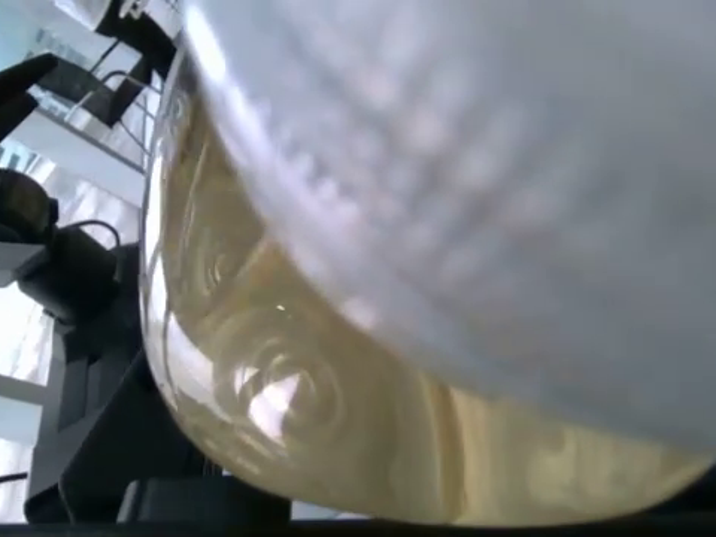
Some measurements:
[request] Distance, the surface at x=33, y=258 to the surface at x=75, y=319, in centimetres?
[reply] Measured in 3D, the distance from the surface at x=33, y=258 to the surface at x=75, y=319 is 8.0 cm.
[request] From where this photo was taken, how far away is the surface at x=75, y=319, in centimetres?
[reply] From the viewpoint of this photo, the surface at x=75, y=319 is 45.8 cm away.
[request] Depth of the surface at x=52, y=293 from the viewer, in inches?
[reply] The surface at x=52, y=293 sits 17.2 in from the camera.
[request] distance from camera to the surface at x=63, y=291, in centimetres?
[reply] The range from the camera to the surface at x=63, y=291 is 44.0 cm.
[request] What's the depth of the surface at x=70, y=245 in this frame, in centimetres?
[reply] Along the camera's viewing axis, the surface at x=70, y=245 is 44.1 cm out.
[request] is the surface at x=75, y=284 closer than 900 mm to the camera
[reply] yep
